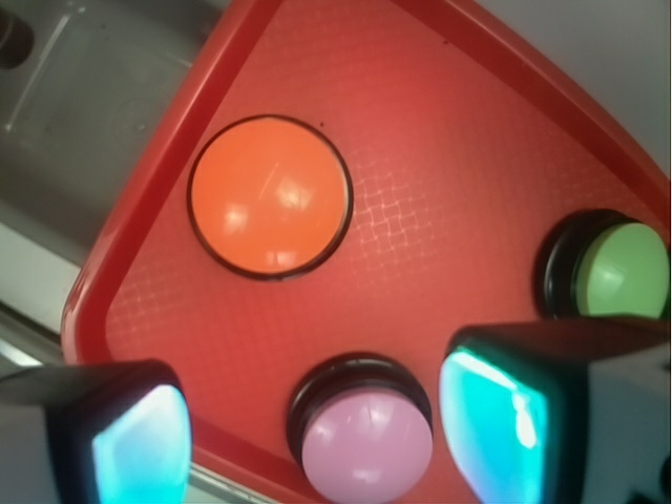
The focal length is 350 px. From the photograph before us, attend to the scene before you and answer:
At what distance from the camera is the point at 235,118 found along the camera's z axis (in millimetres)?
182

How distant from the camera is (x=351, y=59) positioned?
0.185m

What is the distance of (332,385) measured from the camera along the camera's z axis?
19.2 cm

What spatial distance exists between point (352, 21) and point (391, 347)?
18.6 centimetres

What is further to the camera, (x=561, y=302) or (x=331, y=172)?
(x=561, y=302)

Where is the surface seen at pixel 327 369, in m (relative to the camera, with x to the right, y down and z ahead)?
(0.005, 0.065, 0.200)

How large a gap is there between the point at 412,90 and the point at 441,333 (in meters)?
0.143

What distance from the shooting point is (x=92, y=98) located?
193 millimetres

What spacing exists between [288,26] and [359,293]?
0.497 ft

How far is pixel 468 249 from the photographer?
206 mm

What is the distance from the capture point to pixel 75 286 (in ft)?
0.577

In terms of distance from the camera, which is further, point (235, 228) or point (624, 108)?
point (624, 108)

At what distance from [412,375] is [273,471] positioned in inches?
4.05

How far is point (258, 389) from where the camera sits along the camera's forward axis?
204 millimetres

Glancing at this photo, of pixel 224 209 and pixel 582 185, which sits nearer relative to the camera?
pixel 224 209

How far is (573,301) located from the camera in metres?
0.195

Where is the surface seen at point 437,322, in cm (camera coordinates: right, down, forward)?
(7.2, 4.0, 21.0)

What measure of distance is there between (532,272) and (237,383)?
19.4 centimetres

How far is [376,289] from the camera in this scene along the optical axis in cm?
20.3

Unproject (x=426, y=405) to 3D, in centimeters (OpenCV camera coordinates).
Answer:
(6.3, 8.7, 20.0)

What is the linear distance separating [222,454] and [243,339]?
7.0 cm
